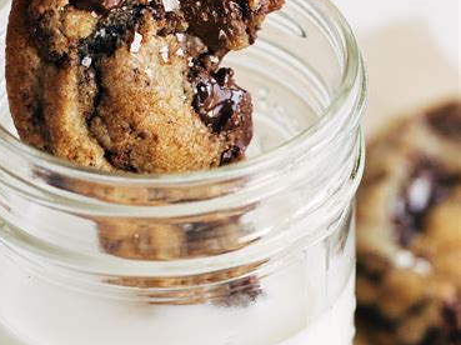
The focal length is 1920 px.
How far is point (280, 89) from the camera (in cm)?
40.7
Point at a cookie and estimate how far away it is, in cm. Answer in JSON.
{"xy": [156, 10], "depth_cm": 34.4}
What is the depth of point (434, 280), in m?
0.455
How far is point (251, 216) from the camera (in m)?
0.347
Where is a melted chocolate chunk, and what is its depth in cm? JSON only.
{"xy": [224, 109], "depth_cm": 35.4}
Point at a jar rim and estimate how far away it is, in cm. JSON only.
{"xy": [244, 168], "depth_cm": 33.9}
